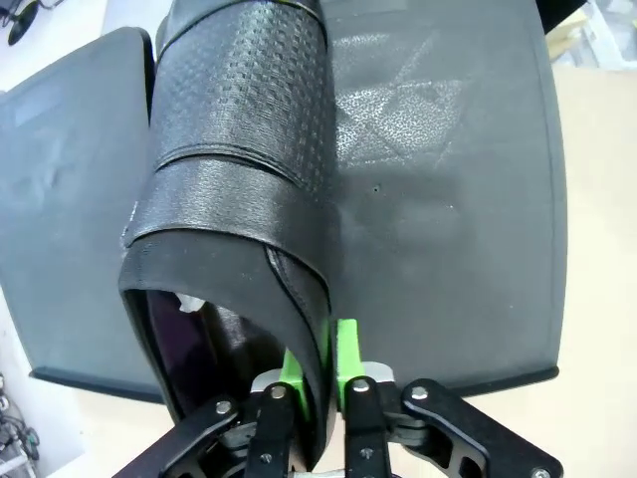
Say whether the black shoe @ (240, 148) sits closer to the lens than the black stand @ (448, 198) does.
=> Yep
